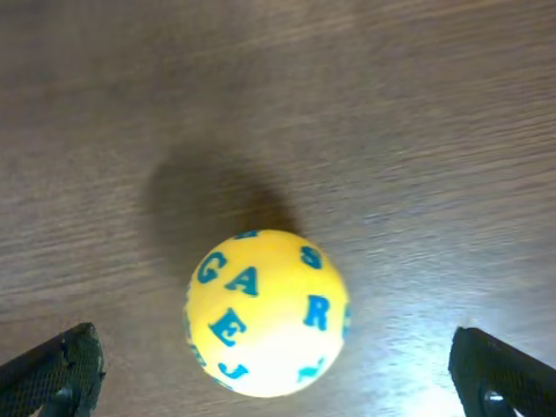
Q: Looking at this photo, what's the depth of the ball located at (x=265, y=313)? Answer in a sentence.
A: The image puts the ball located at (x=265, y=313) at a depth of 12.7 centimetres.
Q: Any idea how far the ball located at (x=265, y=313) is from the spot at pixel (x=412, y=265)? Answer in a sentence.
A: From the ball located at (x=265, y=313) to the spot at pixel (x=412, y=265) it is 9.9 centimetres.
Q: distance from camera to the spot at pixel (x=507, y=227)? Answer in a sentence.
A: Relative to the camera, the spot at pixel (x=507, y=227) sits at a depth of 19.3 centimetres.
Q: What distance separates the spot at pixel (x=412, y=265) from the camera? Answer in a sentence.
A: The camera is separated from the spot at pixel (x=412, y=265) by 19.3 centimetres.
Q: How far does the camera sit from the spot at pixel (x=377, y=221)? Answer in a sentence.
A: From the look of it, the spot at pixel (x=377, y=221) is 18.9 centimetres from the camera.
Q: Is the spot at pixel (x=235, y=206) in excess of 8 centimetres from the lens? (yes/no)
A: Yes.
Q: How far would I have to move to get from the spot at pixel (x=361, y=94) to the spot at pixel (x=377, y=221) in a straight line? Answer in a sentence.
A: From the spot at pixel (x=361, y=94) to the spot at pixel (x=377, y=221) it is 6.3 centimetres.
Q: How far away from the viewer does the spot at pixel (x=361, y=94) sit? Answer in a sentence.
A: In this image, the depth of the spot at pixel (x=361, y=94) is roughly 18.1 centimetres.
